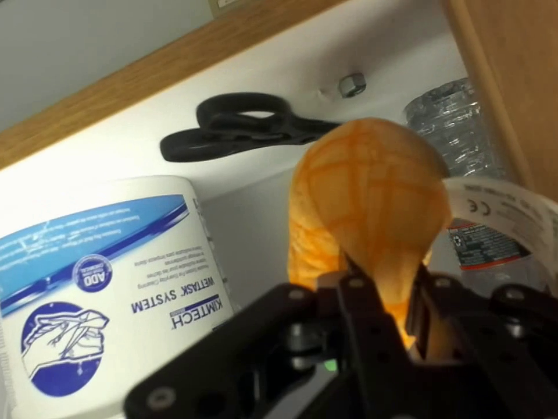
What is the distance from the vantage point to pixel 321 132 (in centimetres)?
30.4

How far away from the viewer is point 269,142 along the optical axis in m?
0.285

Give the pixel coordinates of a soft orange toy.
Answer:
(368, 180)

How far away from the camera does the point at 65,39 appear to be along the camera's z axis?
25.11 inches

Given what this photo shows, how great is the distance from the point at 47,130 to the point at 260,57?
0.353 feet

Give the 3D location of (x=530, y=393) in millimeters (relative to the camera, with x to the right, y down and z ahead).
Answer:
(45, 33, 74)

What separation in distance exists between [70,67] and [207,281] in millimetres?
486

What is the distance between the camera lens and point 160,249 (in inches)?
11.59

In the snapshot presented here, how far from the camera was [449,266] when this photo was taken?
0.425 m

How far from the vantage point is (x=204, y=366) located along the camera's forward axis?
93 millimetres

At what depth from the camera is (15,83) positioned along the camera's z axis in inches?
26.51

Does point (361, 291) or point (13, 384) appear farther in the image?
point (13, 384)

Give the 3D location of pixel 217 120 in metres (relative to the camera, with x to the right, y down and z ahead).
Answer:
(-0.032, -0.046, 0.221)

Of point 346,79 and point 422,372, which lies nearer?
point 422,372

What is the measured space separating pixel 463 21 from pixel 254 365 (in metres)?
0.114

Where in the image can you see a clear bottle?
(446, 128)

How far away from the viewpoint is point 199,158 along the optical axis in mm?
269

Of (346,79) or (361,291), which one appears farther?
(346,79)

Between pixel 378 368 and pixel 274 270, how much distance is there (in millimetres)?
395
